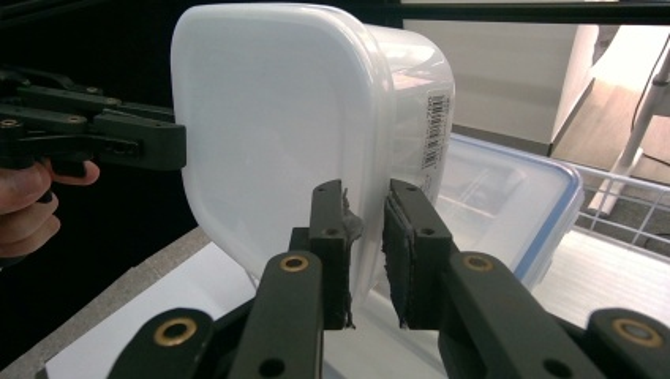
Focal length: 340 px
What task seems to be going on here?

Grippers seem to be handling a plastic container with a white lid, perhaps to move it or open it.

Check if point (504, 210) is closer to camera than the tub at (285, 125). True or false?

false

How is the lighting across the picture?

Uneven, dark at the upper left and bright at the right

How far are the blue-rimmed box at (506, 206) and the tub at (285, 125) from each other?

about 5.6 inches

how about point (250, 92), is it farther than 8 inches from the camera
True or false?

false

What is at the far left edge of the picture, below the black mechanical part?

It is part of a person's hand, with the fingers showing.

